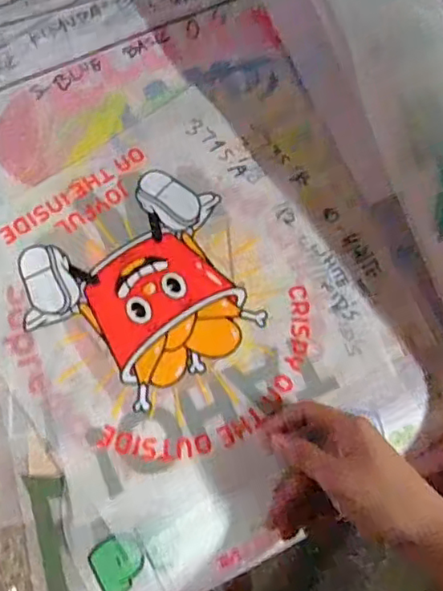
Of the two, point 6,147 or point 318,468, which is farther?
point 6,147

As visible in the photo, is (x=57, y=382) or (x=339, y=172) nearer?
(x=57, y=382)

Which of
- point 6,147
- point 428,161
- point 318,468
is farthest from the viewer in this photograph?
point 6,147

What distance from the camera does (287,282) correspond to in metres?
0.483

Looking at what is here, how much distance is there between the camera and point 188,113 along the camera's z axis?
52.7 cm

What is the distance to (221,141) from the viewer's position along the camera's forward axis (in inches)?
20.43

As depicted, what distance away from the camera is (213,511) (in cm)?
42.9

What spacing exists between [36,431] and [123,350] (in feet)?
0.281

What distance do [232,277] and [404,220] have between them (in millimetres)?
143

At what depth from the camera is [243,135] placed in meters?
0.522

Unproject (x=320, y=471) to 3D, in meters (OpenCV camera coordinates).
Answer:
(0.067, 0.119, 0.406)

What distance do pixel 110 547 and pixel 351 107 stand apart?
0.380 m

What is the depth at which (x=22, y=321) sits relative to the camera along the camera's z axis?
45.5 centimetres

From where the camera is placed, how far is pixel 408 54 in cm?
46.3

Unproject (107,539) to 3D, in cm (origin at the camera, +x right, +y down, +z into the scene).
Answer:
(-7.9, 16.9, 41.1)

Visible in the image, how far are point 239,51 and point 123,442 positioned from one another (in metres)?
0.373

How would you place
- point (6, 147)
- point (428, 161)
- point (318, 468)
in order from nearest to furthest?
point (318, 468) → point (428, 161) → point (6, 147)

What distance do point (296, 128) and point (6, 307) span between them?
0.936 feet

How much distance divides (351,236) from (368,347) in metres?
0.093

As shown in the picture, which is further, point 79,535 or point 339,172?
point 339,172

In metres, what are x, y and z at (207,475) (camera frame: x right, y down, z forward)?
(-0.010, 0.131, 0.432)

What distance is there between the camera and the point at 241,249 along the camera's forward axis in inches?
19.24

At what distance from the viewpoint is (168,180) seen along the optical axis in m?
0.504
